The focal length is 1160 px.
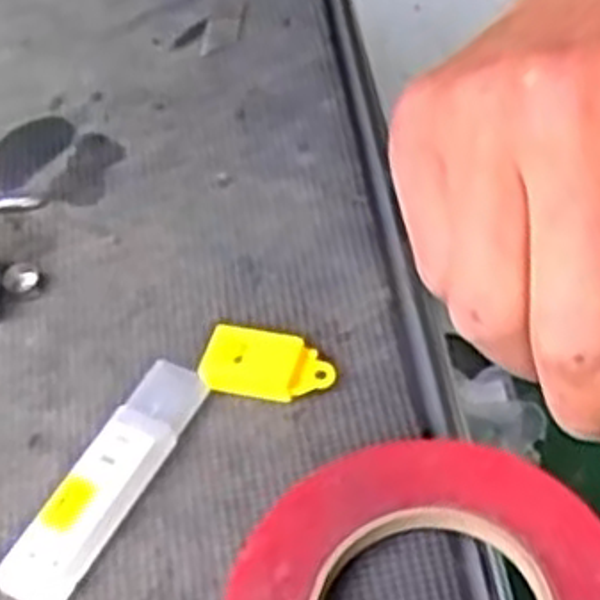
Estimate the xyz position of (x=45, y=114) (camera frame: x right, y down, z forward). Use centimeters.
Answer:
(-12.3, -9.0, 57.9)

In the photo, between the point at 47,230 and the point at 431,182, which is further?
the point at 47,230

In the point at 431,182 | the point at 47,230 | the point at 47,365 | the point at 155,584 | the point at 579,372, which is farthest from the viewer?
the point at 47,230

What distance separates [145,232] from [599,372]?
321 mm

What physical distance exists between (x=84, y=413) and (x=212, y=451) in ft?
0.184

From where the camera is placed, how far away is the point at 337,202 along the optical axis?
52.3 cm

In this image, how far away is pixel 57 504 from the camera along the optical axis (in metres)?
0.421

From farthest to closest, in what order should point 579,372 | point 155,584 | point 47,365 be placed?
point 47,365 → point 155,584 → point 579,372

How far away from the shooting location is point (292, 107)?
22.13 inches

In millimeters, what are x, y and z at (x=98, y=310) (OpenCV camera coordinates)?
(-84, 5, 496)

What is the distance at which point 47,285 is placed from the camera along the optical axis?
0.508 metres

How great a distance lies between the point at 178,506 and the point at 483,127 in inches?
9.23

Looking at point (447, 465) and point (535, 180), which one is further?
point (447, 465)

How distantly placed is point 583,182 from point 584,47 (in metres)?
0.028

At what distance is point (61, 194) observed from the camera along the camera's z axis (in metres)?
0.543

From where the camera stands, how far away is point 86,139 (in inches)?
22.16

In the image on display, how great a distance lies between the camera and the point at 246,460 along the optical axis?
439mm

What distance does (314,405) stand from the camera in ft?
1.475

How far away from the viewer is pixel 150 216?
1.734 feet

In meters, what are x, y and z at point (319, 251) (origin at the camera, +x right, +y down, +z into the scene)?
(0.009, -0.021, 0.503)

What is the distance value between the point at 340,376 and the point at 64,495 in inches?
4.45

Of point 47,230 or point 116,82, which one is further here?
point 116,82

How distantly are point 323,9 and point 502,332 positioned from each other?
398mm
